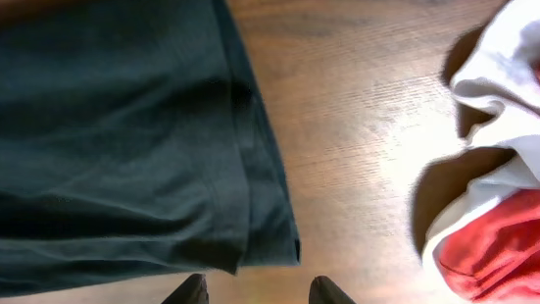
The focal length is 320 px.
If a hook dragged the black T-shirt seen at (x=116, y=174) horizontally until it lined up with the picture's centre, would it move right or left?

Right

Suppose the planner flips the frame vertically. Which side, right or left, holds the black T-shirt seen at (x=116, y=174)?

Left

